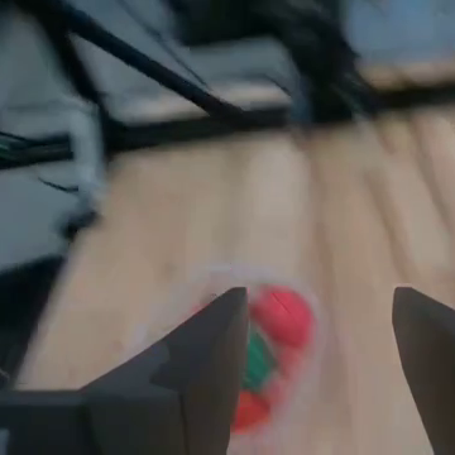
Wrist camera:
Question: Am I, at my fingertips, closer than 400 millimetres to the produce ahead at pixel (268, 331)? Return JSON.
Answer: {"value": true}

